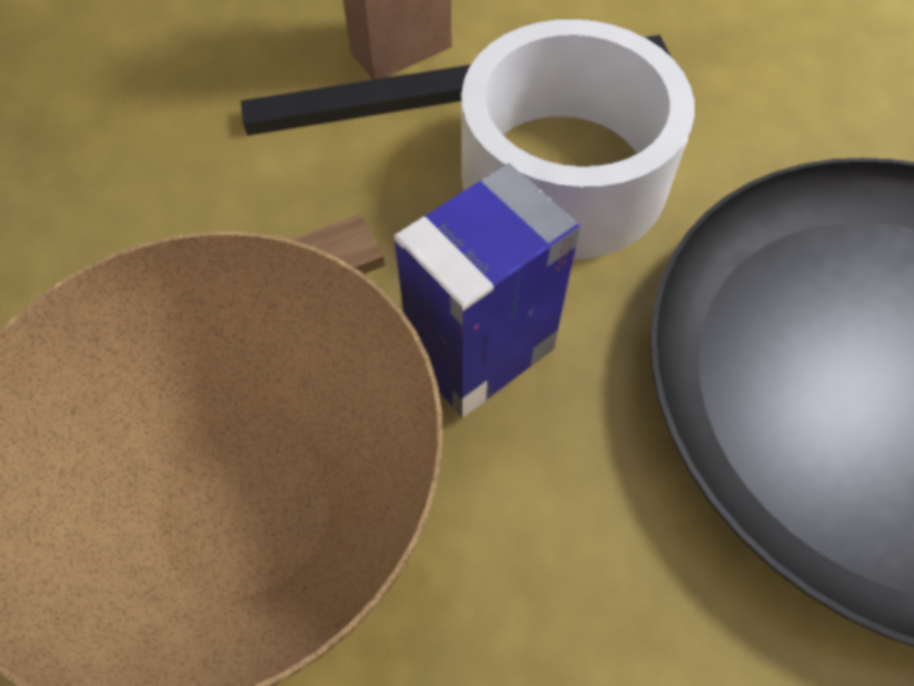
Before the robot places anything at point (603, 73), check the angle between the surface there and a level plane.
90°
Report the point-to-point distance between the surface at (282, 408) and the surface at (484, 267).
0.104 metres
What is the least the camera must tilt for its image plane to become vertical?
60°
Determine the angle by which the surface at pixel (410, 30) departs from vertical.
0°
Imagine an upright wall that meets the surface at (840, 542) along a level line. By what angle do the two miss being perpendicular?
0°
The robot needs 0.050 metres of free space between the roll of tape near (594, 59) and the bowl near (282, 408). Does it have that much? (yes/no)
yes
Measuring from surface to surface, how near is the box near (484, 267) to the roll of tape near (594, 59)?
0.026 metres
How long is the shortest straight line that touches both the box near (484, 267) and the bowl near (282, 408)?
0.012 metres
